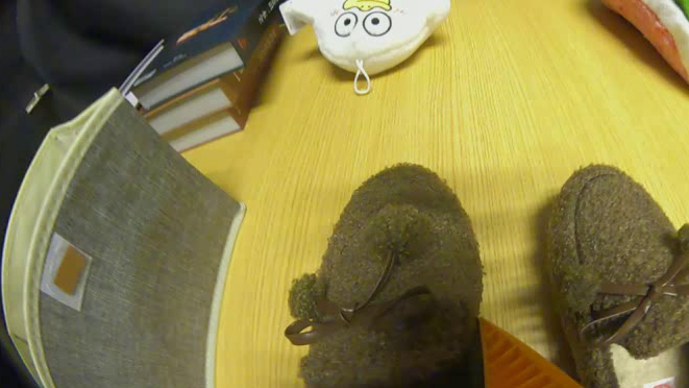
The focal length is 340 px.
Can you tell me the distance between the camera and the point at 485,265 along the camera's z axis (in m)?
0.214

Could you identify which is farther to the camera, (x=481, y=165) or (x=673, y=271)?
(x=481, y=165)

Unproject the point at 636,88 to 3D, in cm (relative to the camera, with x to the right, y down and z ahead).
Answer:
(28.9, -13.1, 24.1)

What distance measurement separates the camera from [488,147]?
269 millimetres

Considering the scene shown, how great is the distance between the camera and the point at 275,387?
8.65 inches

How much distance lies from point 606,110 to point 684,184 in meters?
0.114

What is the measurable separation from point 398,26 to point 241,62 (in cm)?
17.2

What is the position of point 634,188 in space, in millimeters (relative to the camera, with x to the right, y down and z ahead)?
(165, -3, 146)

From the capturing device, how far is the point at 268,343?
0.796 ft

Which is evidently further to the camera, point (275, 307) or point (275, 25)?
point (275, 25)

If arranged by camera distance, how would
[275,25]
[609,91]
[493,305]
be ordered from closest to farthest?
[493,305] → [609,91] → [275,25]

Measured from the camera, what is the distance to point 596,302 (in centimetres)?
11.6

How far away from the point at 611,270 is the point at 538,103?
21.8 centimetres

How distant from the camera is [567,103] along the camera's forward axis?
0.263 meters

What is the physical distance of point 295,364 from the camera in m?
0.226

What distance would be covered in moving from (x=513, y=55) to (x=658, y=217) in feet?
0.934

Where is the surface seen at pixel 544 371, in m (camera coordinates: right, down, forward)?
(0.059, 0.069, 0.084)

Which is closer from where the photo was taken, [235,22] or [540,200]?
[540,200]

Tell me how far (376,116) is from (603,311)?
0.287m

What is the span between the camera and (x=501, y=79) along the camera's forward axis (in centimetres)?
31.1

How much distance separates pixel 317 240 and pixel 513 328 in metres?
0.168

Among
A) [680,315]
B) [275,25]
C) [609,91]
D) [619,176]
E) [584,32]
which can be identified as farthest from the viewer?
[275,25]

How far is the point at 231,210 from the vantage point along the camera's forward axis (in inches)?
12.40
